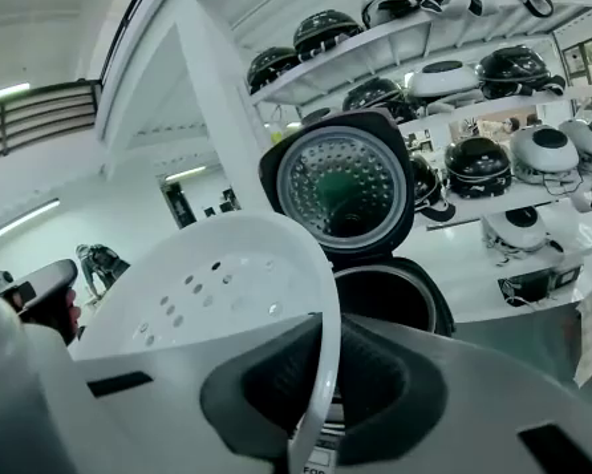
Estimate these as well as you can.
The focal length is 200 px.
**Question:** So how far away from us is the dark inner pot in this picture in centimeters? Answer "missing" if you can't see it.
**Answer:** 32.4

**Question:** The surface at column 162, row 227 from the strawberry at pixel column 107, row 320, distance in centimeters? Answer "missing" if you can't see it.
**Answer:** missing

